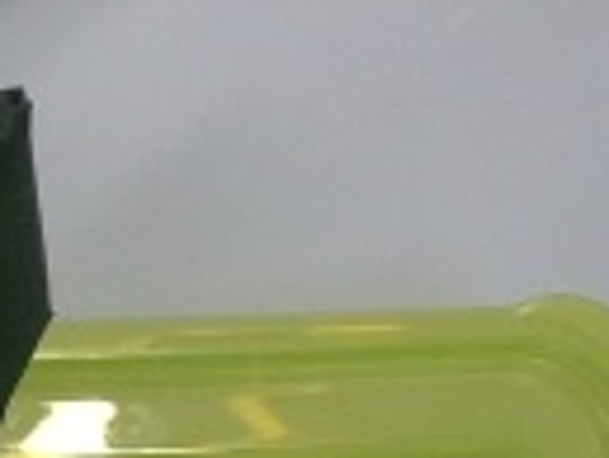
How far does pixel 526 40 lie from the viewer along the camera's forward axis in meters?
0.287

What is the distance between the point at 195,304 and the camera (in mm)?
227

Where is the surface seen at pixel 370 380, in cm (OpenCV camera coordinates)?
(1.2, 2.7, 18.3)

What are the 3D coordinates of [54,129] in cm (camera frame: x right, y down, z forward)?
(-5.9, -2.4, 24.0)

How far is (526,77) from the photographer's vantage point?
0.281 metres

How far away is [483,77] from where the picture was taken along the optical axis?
0.277 m

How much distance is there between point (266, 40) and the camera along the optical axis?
0.877 feet

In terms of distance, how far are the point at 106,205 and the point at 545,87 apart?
0.410ft

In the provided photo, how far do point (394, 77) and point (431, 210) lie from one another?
0.132ft

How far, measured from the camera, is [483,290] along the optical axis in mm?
245

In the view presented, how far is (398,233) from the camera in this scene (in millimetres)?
247

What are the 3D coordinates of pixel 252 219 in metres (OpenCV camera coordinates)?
(-0.012, -0.002, 0.241)

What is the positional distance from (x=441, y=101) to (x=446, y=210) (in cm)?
3.3

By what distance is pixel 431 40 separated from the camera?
0.917ft

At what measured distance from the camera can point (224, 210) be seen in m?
0.240
